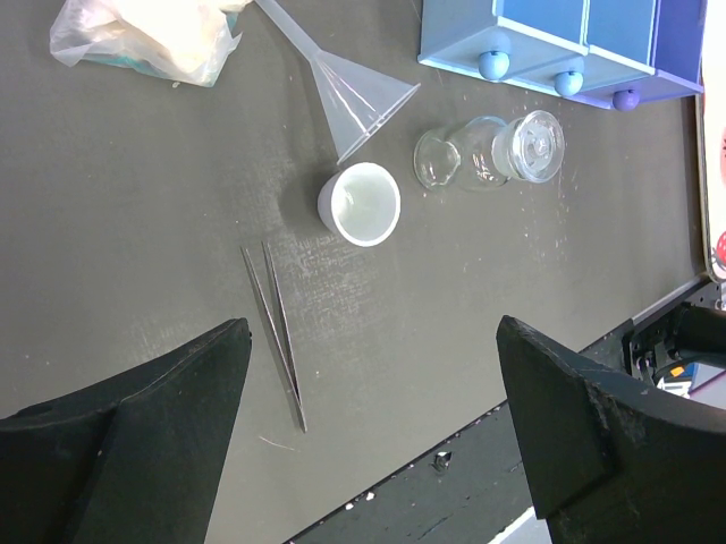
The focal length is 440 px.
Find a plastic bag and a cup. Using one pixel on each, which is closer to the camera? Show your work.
Plastic bag: at (177, 40), depth ≈ 19.1 cm
Cup: at (359, 203), depth ≈ 27.0 cm
Comparison: 19.1 < 27.0
Answer: plastic bag
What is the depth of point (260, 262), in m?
0.260
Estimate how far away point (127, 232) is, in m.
0.223
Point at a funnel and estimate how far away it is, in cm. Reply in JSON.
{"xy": [359, 96], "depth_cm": 23.5}
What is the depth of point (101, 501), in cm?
7.0
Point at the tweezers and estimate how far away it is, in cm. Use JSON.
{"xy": [286, 354], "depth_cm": 27.5}
